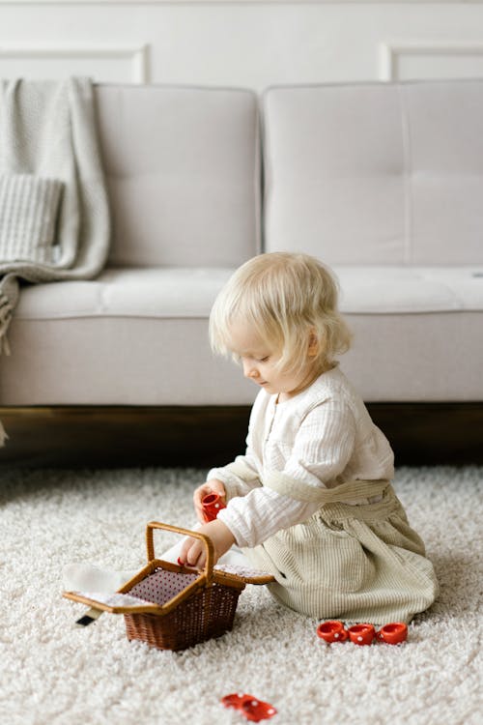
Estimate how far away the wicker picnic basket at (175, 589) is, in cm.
181.0
